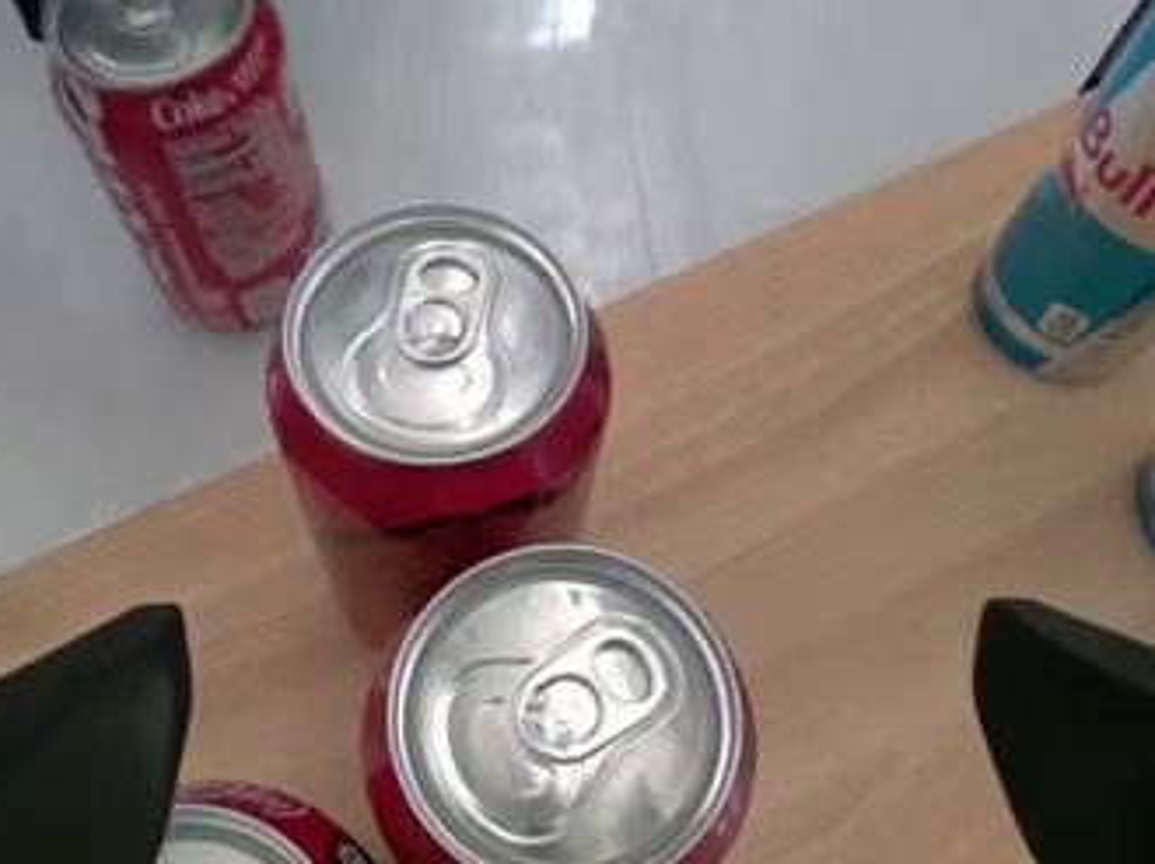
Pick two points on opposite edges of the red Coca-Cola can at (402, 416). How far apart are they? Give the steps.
Physical size: about 6.2 cm
Edges: (289, 478), (590, 314)
Size in pixels = sqrt((590 - 289)^2 + (478 - 314)^2) = 343 px
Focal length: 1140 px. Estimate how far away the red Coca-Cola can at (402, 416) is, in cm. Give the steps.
Distance = focal length * physical size / size in pixels = 1140 * 6.2 / 343 = 20.6 cm
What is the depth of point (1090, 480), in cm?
32.3
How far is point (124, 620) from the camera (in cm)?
10.2
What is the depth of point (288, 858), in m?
0.17
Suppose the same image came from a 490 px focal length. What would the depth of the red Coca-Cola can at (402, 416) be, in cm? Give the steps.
Distance = focal length * physical size / size in pixels = 490 * 6.2 / 343 = 8.9 cm
